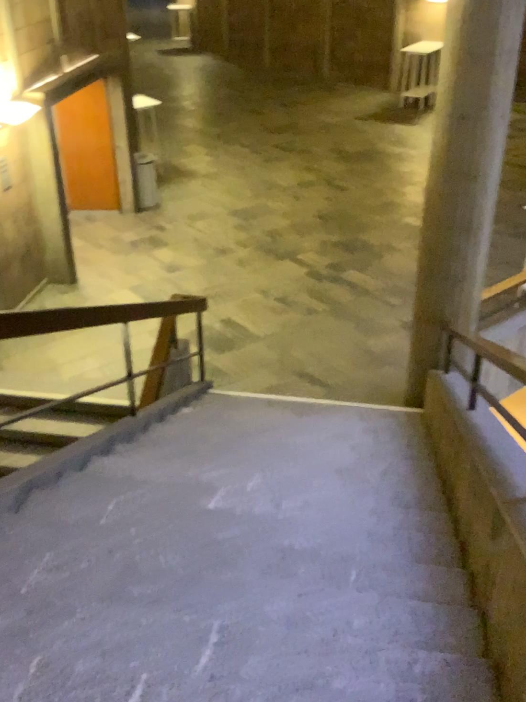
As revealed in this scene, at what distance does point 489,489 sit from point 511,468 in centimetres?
33

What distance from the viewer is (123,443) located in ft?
15.0

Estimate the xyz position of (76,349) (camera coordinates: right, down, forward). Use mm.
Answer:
(-1000, -9, 4121)

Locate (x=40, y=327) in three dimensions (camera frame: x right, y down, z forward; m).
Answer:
(-0.94, -0.10, 3.24)

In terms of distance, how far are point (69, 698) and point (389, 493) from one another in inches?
88.7

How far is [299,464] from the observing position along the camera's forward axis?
436cm

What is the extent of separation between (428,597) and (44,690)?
52.1 inches

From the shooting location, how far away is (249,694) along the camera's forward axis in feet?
6.58

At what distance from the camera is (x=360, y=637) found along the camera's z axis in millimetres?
2356

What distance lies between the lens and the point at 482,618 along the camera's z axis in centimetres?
241

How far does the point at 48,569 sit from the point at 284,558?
0.87 metres

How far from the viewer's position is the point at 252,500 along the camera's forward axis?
3.66 m

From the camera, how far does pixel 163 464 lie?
4.20 metres

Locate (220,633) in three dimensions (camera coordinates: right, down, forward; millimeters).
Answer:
(-128, 843, 2328)

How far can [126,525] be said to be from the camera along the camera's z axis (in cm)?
320

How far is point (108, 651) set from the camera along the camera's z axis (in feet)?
7.13
